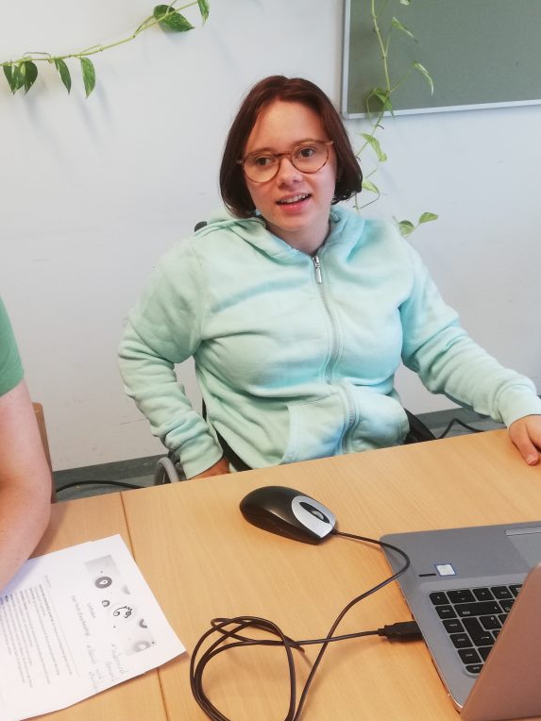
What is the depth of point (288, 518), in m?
0.92
